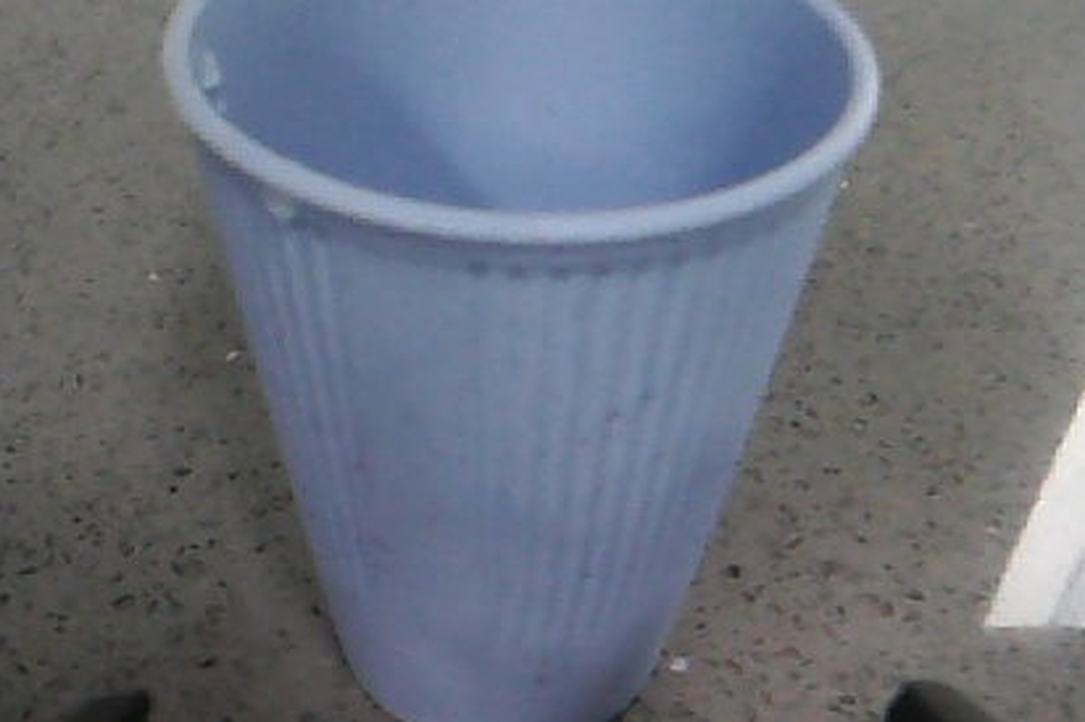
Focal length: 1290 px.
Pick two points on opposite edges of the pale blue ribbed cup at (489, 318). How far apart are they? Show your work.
True span: about 6.9 cm
Opposite edges: (267, 386), (824, 216)
Apparent span = sqrt((824 - 267)^2 + (386 - 216)^2) = 582 px
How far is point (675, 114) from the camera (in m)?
0.181
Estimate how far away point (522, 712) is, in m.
0.195
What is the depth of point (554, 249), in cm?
12.5
